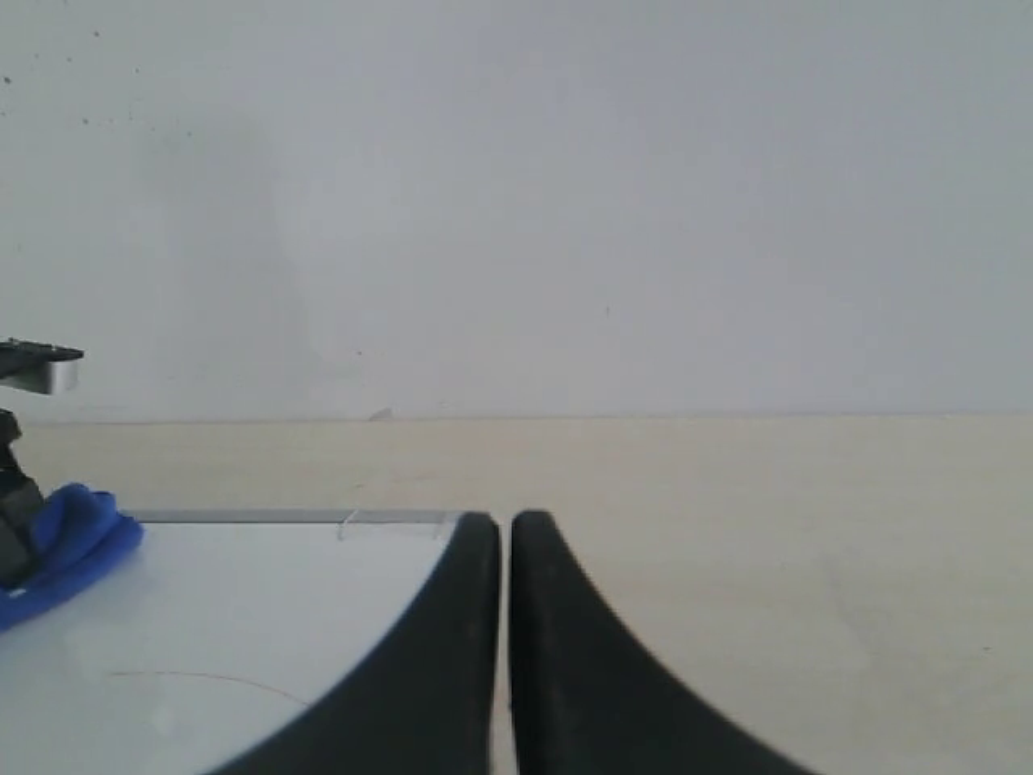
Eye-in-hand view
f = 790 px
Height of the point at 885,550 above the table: 0.0cm.
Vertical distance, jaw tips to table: 22.0cm.
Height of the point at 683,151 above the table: 22.5cm.
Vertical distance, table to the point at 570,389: 2.7cm.
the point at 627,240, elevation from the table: 15.8cm.
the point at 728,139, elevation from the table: 23.2cm.
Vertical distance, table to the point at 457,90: 27.8cm.
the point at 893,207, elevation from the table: 17.5cm.
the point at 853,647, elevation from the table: 0.0cm.
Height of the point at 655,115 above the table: 25.3cm.
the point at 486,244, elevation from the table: 15.9cm.
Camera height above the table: 29.0cm.
